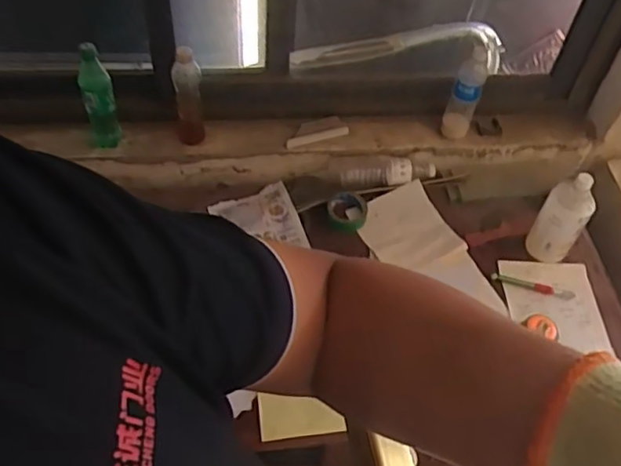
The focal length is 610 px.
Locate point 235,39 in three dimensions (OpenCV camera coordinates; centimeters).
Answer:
(-16.3, -42.1, 131.8)

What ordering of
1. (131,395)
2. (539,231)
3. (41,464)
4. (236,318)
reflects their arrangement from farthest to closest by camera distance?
(539,231) → (236,318) → (131,395) → (41,464)

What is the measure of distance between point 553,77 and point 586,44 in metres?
0.101

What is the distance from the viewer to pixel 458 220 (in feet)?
4.544

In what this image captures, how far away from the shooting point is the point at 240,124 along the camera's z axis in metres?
1.402

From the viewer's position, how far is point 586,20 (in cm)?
134.9

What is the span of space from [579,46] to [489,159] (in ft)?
1.040

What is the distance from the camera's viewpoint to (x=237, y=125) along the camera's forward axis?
4.534 ft

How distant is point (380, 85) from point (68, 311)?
4.211 ft

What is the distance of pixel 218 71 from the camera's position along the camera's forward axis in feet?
4.447

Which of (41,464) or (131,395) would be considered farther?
(131,395)

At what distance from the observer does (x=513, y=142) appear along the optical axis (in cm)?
145.8

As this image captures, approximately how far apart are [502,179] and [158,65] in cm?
87.0

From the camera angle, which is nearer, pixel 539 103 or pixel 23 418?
pixel 23 418

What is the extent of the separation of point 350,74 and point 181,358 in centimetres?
123.8

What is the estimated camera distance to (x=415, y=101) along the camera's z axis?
56.51 inches

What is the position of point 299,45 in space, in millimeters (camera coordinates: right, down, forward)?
(-25, -450, 1451)

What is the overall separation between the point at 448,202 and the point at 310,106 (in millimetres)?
404

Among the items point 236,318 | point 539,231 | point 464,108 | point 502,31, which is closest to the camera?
point 236,318

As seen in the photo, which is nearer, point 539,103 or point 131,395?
point 131,395

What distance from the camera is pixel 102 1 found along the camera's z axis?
1.369m

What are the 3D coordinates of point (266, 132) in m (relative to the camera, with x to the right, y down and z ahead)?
(-0.099, -0.230, 1.380)

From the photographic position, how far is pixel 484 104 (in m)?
1.503
